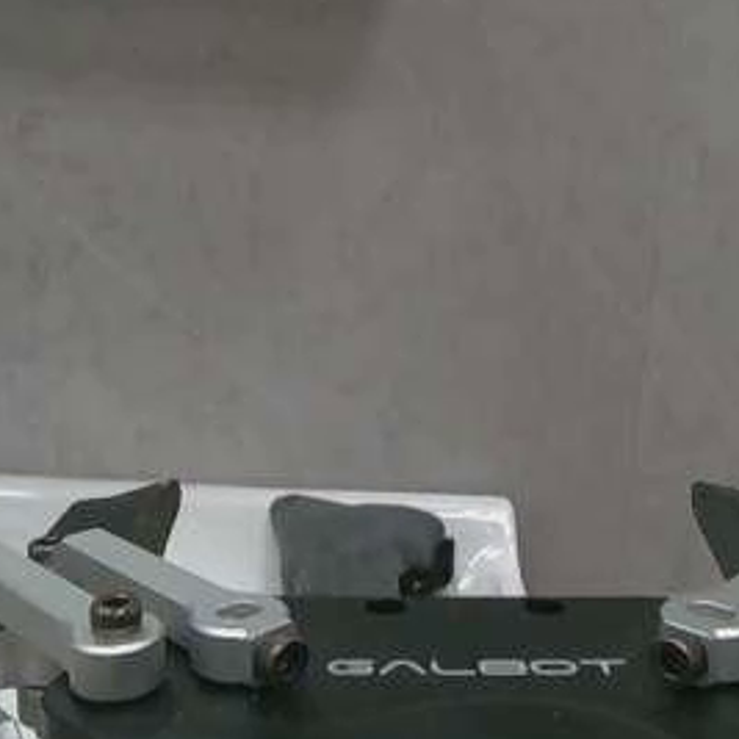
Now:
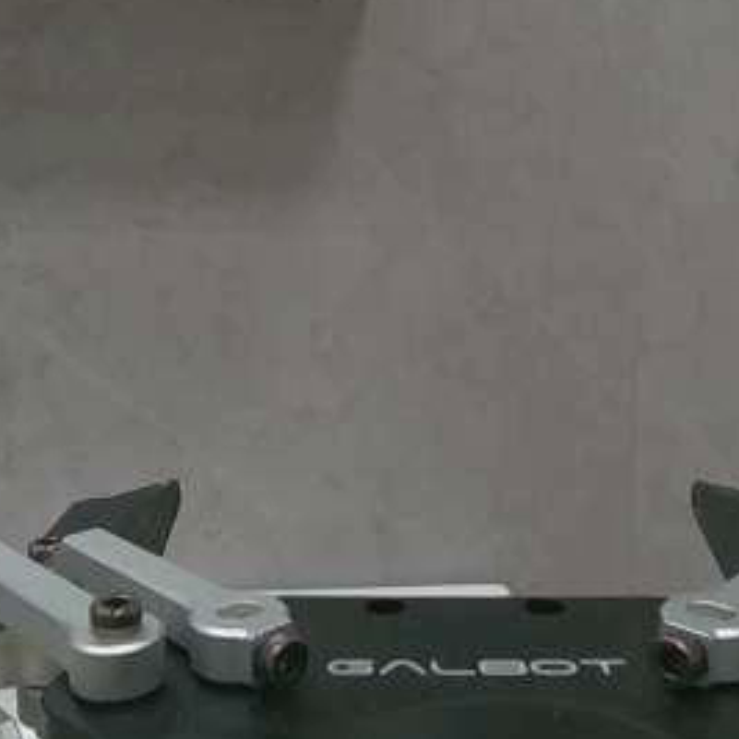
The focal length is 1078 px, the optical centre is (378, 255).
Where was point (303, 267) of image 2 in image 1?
[332, 174]
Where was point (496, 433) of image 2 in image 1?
[510, 350]
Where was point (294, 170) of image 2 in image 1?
[329, 78]
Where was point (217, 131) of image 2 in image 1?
[256, 35]
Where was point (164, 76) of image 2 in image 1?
out of view
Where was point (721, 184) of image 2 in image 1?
out of view
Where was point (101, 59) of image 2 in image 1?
out of view
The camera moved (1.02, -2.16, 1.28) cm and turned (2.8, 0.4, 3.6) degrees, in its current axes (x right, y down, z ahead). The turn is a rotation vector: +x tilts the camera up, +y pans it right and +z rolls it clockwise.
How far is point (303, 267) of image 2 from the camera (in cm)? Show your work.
Match in image 1: (332, 174)
Lens distortion: small
Corrected for the turn = (332, 174) rotated by (-2.8, -0.4, -3.6) degrees = (321, 230)
Shift in y = 230 - 267 = -37 px
Pixels from centre = 230 - 255 = -25 px
Depth = (focal length * move down - pixels from centre * move ahead) / shift = (1078 * (-2.16) - (-25) * 1.28) / (-37) = (-2328.48 - (-32)) / (-37) = -2296.48 / (-37) = 62.1 cm
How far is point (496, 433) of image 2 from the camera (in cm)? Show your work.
Match in image 1: (510, 350)
Lens distortion: small
Corrected for the turn = (510, 350) rotated by (-2.8, -0.4, -3.6) degrees = (510, 395)
Shift in y = 395 - 433 = -38 px
Pixels from centre = 395 - 255 = 140 px
Depth = (focal length * move down - pixels from centre * move ahead) / shift = (1078 * (-2.16) - 140 * 1.28) / (-38) = (-2328.48 - 179.2) / (-38) = -2507.68 / (-38) = 66.0 cm
